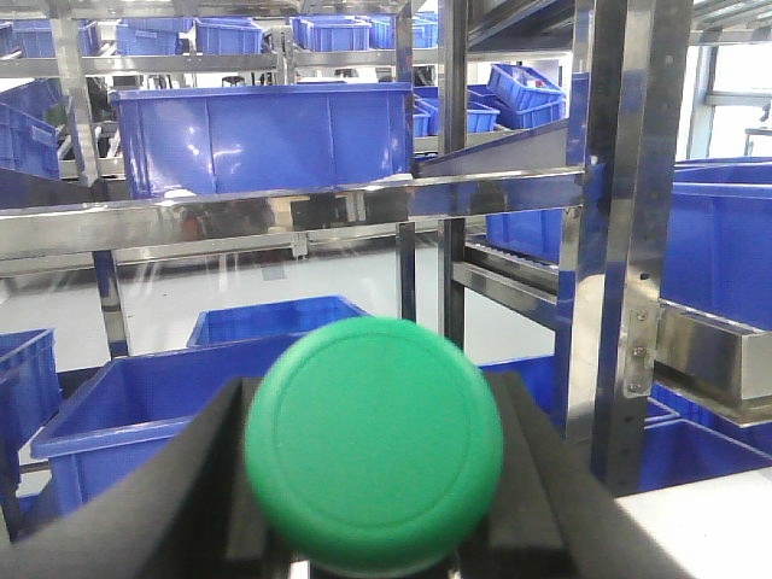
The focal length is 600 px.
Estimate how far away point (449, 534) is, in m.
0.08
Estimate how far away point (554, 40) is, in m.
1.36
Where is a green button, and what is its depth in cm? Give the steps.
Pixel: (374, 445)
Edge pixels: (283, 356), (465, 537)
Span in pixels = sqrt((465 - 283)^2 + (537 - 356)^2) = 257 px
Real span: about 3.5 cm
Distance from the camera = focal length * real span / span in pixels = 600 * 3.5 / 257 = 8.2 cm
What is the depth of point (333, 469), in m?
0.08
